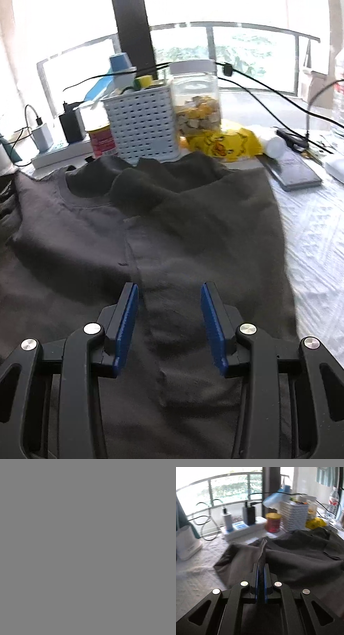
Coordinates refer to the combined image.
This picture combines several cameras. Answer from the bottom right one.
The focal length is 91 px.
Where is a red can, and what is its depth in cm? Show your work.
Position in the image: (273, 522)
Edges: (272, 533), (273, 512)
Size in the image = √((273 − 272)² + (533 − 512)²) = 21 px
Actual size ≈ 7.7 cm
Depth = focal length × actual size / size in the image = 91 × 7.7 / 21 = 33.4 cm
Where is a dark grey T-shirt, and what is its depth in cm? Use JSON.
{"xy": [298, 563], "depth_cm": 18.2}
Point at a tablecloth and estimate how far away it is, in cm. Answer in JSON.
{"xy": [188, 578], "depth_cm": 16.4}
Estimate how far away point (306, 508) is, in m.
0.29
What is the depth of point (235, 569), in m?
0.17
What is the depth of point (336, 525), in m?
0.36
